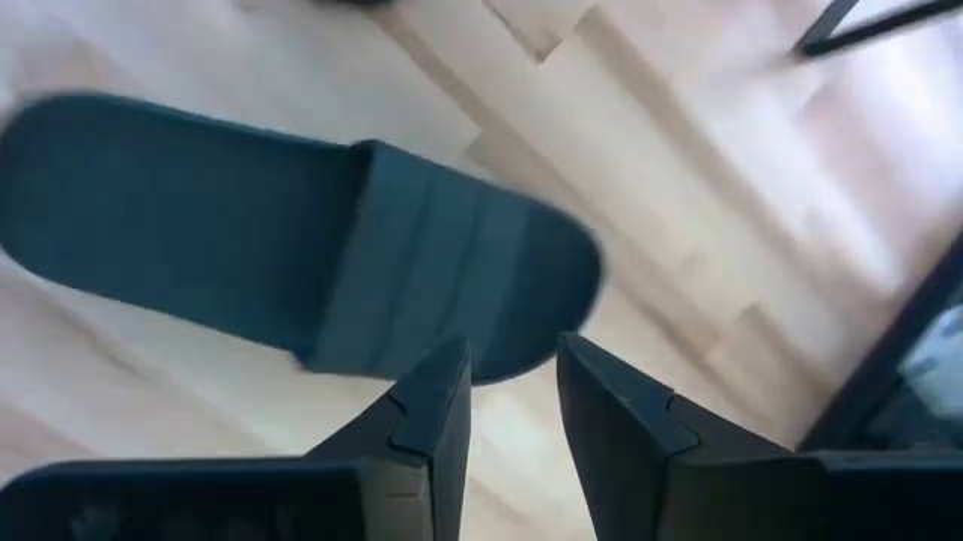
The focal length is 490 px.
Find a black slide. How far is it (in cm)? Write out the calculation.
Position in the image: (336, 250)
Endpoints: (276, 346), (311, 141)
Size in the image = sqrt((311 - 276)^2 + (346 - 141)^2) = 208 px
Physical size ≈ 9.3 cm
Distance from the camera = focal length * physical size / size in the image = 490 * 9.3 / 208 = 21.9 cm
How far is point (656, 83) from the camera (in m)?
0.257
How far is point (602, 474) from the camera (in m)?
0.082
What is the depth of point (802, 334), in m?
0.304
